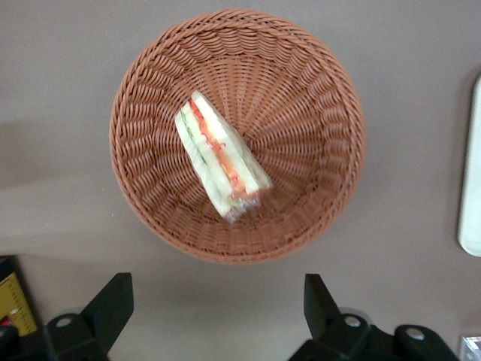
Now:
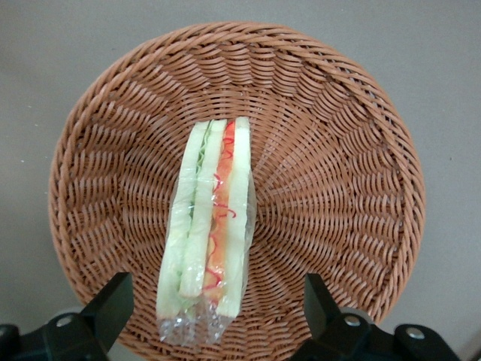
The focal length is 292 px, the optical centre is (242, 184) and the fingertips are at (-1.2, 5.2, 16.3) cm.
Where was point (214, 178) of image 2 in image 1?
[202, 135]
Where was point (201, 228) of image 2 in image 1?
[213, 163]
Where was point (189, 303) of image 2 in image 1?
[230, 199]
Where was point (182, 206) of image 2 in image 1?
[197, 161]
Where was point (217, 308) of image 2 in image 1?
[247, 191]
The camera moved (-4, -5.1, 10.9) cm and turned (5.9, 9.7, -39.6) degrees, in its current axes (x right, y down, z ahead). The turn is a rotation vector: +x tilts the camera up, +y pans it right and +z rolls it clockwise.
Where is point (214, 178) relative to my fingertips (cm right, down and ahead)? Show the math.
Same point in image 1: (202, 135)
Lens distortion: small
Without the rotation = (202, 135) rotated by (-5.9, -9.7, 39.6) degrees = (187, 131)
Parallax in y = 131 - 178 = -47 px
Pixels from centre = 131 - 184 = -53 px
Depth = (focal length * move down - pixels from centre * move ahead) / parallax = (292 * (-5.1) - (-53) * 10.9) / (-47) = (-1489.2 - (-577.7)) / (-47) = -911.5 / (-47) = 19.4 cm
Right of the camera = (x - centre x) * depth / focal length = (214 - 242) * 19.4 / 292 = -1.9 cm
Down from the camera = (y - centre y) * depth / focal length = (178 - 184) * 19.4 / 292 = -0.4 cm
From the fingertips = (right, down, depth) - fingertips = (-1.9, -0.4, 19.4) - (-1.2, 5.2, 16.3) = (-0.7, -5.6, 3.1) cm
Between the fingers? no
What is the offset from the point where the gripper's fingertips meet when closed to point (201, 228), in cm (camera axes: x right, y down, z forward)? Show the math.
Same point in image 1: (213, 163)
Lens distortion: small
Without the rotation = (213, 163) rotated by (-5.9, -9.7, 39.6) degrees = (177, 160)
Parallax in y = 160 - 228 = -68 px
Pixels from centre = 160 - 184 = -24 px
Depth = (focal length * move down - pixels from centre * move ahead) / parallax = (292 * (-5.1) - (-24) * 10.9) / (-68) = (-1489.2 - (-261.6)) / (-68) = -1227.6 / (-68) = 18.1 cm
Right of the camera = (x - centre x) * depth / focal length = (201 - 242) * 18.1 / 292 = -2.5 cm
Down from the camera = (y - centre y) * depth / focal length = (228 - 184) * 18.1 / 292 = 2.7 cm
From the fingertips = (right, down, depth) - fingertips = (-2.5, 2.7, 18.1) - (-1.2, 5.2, 16.3) = (-1.3, -2.5, 1.8) cm
Between the fingers? no
